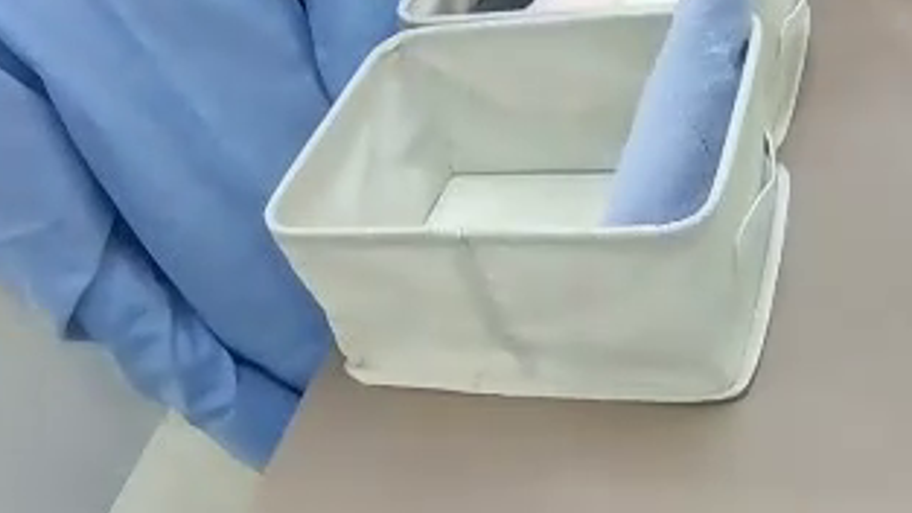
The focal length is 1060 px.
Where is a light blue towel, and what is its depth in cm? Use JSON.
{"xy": [683, 115], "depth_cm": 62.9}
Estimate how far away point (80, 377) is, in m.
2.238
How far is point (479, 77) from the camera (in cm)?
76.4
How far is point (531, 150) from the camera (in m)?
0.803
